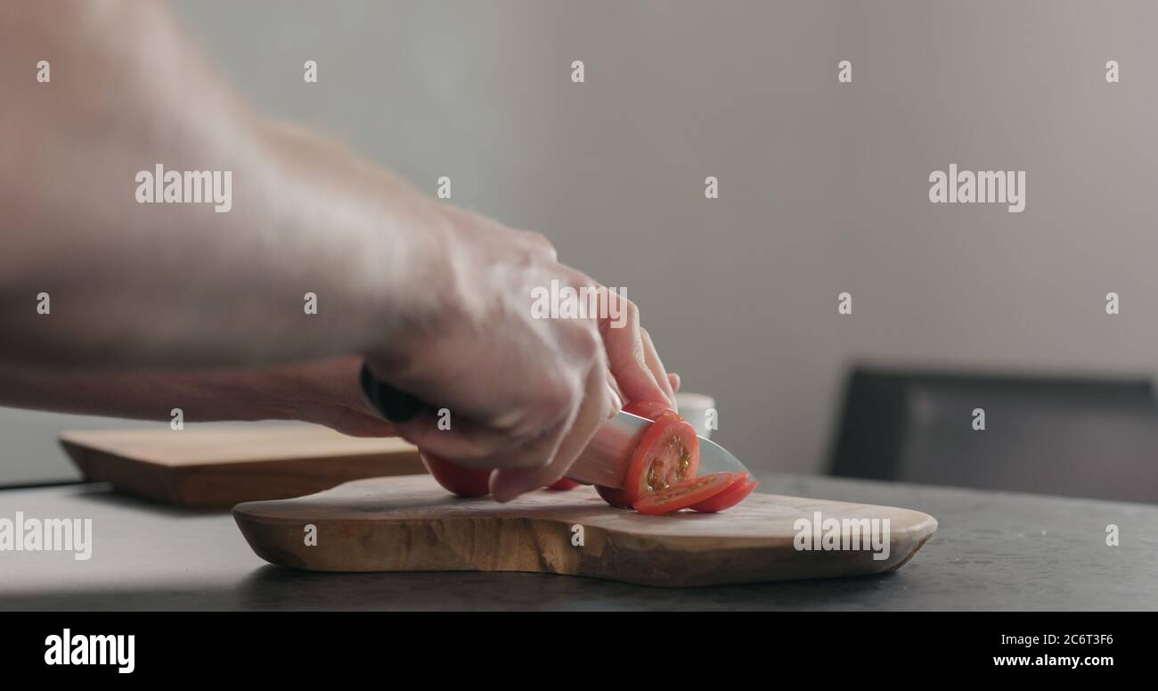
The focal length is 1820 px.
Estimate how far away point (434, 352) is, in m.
0.82
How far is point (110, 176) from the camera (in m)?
0.70
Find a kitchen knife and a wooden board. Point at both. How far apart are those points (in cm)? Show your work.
Kitchen knife: pixel (597, 451), depth: about 102.7 cm
Wooden board: pixel (545, 535), depth: about 98.3 cm
Gap in the image plane: about 5.1 cm
Depth gap = 102.7 - 98.3 = 4.4 cm
Total distance = sqrt(gap in the image plane^2 + depth gap^2) = sqrt(5.1^2 + 4.4^2) = 6.7 cm
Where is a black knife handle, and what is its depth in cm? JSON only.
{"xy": [390, 398], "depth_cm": 86.4}
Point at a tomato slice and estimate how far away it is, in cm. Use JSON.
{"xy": [684, 494], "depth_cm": 100.8}
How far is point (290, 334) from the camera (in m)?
0.76
